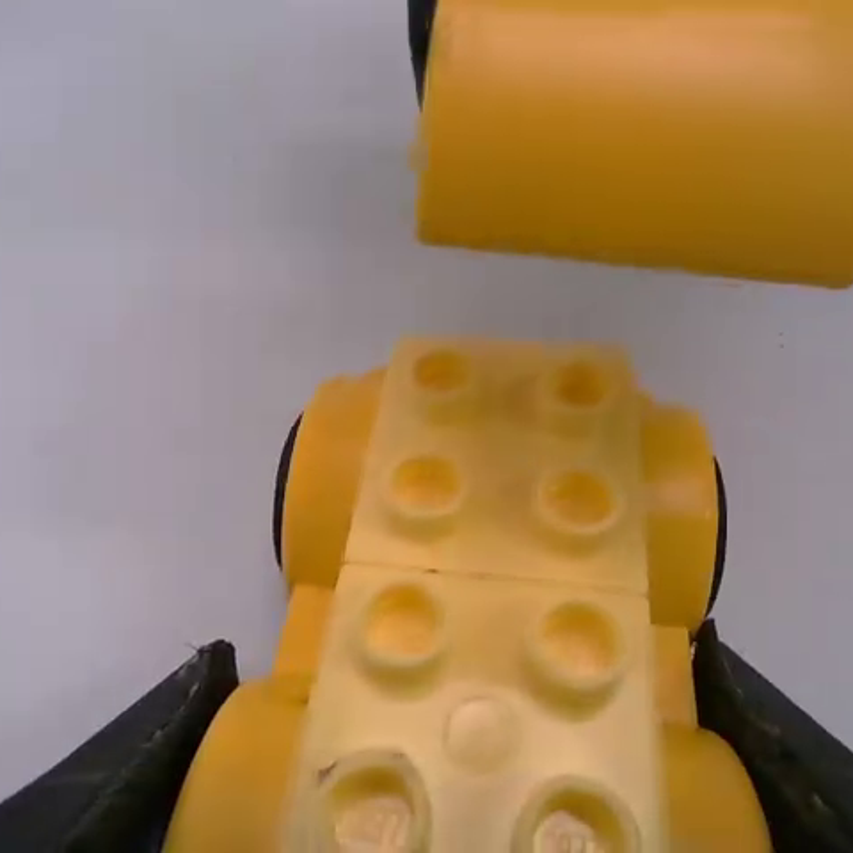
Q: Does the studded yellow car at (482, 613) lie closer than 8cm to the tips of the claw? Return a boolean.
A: true
